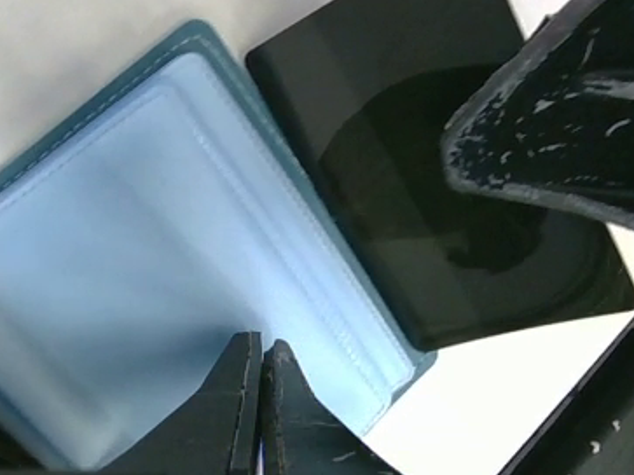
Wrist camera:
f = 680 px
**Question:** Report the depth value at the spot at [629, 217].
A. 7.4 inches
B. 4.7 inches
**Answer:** B

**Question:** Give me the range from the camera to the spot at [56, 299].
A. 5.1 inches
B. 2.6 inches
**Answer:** A

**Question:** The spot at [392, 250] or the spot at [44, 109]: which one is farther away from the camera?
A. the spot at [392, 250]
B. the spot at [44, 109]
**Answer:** A

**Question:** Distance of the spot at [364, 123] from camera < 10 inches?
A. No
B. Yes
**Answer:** B

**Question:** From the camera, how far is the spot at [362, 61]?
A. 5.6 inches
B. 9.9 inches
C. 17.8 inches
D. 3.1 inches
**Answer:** A

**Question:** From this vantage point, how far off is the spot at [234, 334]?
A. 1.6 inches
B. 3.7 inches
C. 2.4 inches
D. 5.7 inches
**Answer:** D

